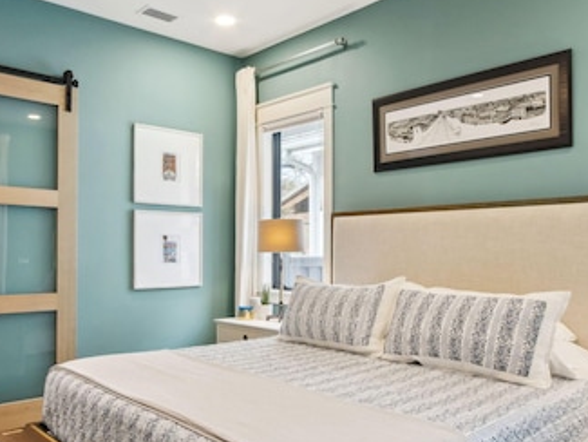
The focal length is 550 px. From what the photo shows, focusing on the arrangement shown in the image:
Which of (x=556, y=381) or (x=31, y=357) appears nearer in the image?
(x=556, y=381)

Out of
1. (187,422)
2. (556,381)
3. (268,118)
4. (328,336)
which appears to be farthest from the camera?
(268,118)

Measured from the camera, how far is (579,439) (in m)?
2.01

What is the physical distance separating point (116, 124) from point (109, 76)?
13.5 inches

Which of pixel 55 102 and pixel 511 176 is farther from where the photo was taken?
pixel 55 102

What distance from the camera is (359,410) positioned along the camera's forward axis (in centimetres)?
175

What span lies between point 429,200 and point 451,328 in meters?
1.22

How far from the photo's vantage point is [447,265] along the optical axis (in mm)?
3130

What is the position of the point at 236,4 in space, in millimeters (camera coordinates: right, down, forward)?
(-394, -1475, 3958)

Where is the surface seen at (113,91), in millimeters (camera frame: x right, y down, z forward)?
(-1347, -948, 4241)

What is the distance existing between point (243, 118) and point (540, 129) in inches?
99.1

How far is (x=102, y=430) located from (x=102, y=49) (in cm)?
309

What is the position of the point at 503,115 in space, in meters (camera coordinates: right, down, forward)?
(1.19, -0.59, 3.16)

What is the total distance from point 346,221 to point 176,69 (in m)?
1.95

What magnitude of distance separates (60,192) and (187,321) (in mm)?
1424

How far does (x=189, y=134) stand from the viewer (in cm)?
461

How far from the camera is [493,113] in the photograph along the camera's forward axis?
3.20 meters

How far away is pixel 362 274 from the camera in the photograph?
3.62 metres

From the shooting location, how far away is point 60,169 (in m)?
3.89

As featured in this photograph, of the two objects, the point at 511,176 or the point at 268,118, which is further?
the point at 268,118

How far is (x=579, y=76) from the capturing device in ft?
9.42

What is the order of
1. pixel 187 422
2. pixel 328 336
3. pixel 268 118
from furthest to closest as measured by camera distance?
1. pixel 268 118
2. pixel 328 336
3. pixel 187 422

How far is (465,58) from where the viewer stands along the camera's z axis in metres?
3.37
